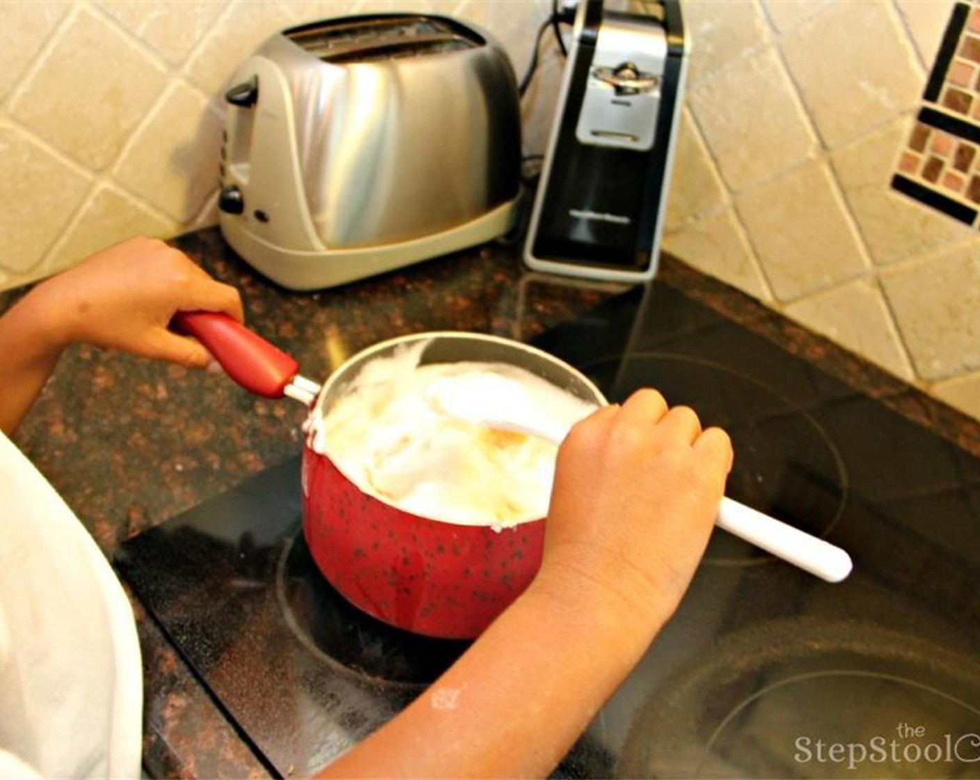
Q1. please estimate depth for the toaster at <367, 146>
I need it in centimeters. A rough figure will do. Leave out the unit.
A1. 107

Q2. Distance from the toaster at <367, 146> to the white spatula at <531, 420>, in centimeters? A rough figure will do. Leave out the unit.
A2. 30

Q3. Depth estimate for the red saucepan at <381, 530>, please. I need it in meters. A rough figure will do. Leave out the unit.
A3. 0.81

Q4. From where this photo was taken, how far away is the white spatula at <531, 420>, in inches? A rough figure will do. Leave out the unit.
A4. 34

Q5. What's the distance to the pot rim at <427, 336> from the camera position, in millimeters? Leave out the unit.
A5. 931

